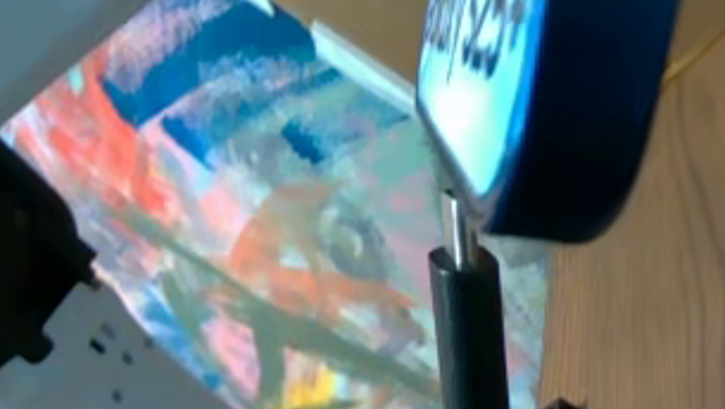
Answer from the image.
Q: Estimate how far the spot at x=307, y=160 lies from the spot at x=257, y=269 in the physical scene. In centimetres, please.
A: 22.7 cm.
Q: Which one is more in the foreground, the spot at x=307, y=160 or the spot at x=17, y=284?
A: The spot at x=17, y=284.
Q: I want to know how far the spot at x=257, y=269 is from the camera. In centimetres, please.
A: 114.9 cm.
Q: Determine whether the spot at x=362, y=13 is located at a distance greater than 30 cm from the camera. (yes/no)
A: Yes.
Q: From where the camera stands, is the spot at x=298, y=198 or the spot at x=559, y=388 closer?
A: The spot at x=559, y=388.
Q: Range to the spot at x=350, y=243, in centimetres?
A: 106.7 cm.
